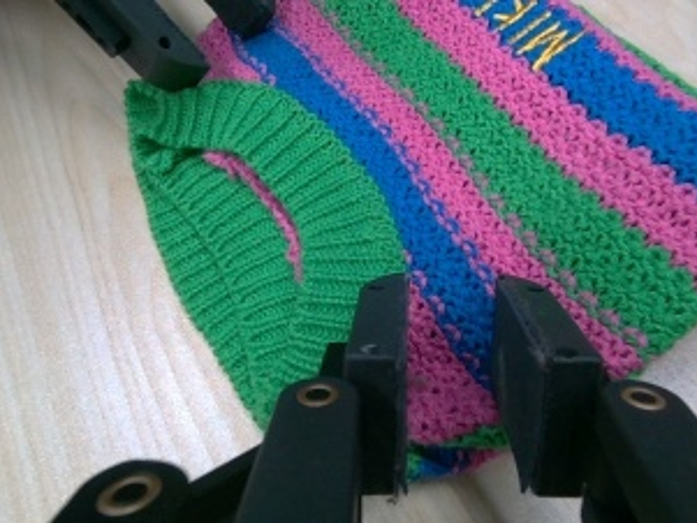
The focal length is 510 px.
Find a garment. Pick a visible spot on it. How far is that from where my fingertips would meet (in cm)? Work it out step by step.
Where the fingertips would meet: at (439, 306), depth ~ 11.2 cm
Garment: at (450, 142), depth ~ 11.9 cm
Forward = object depth - fingertip depth = 11.9 - 11.2 = 0.7 cm
Right of the fingertips ~ 0.3 cm
Down from the fingertips ~ -3.8 cm
Total distance = sqrt(forward**2 + right**2 + down**2) = sqrt(0.7**2 + 0.3**2 + (-3.8)**2) = 3.9 cm
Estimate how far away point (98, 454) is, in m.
0.119
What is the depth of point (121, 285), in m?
0.139
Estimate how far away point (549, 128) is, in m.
0.110
